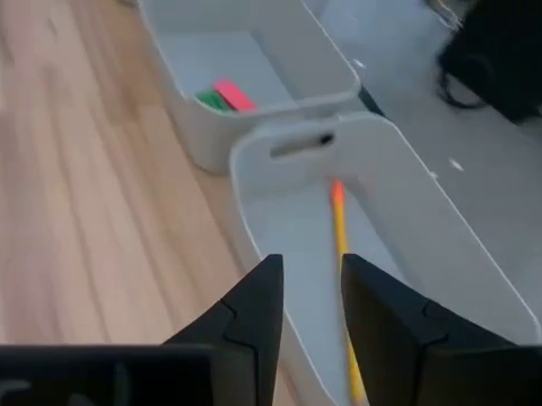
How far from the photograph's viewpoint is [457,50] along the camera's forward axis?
6.255 feet

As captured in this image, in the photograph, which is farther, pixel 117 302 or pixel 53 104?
pixel 53 104

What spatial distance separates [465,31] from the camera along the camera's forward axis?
1841 mm

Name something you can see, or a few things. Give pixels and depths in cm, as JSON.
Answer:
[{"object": "orange pencil", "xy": [341, 244], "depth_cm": 29.5}]

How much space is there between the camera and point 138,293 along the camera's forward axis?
25.0 centimetres

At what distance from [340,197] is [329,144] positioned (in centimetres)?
5.3

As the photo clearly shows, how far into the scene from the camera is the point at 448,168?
162.2 centimetres

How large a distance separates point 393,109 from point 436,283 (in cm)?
162.5

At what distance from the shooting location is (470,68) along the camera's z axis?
190.0cm

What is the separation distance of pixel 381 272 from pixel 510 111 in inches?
88.60

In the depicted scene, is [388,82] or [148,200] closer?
[148,200]

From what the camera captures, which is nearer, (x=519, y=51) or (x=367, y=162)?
(x=367, y=162)

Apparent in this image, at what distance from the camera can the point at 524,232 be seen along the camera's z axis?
1532 millimetres

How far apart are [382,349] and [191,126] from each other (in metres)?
0.241

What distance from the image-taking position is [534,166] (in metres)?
1.787

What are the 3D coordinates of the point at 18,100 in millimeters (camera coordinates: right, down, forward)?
(-207, -84, 305)

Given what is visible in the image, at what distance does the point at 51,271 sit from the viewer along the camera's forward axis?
244mm

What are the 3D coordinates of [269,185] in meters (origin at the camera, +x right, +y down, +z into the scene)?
(-0.001, -0.014, 0.293)
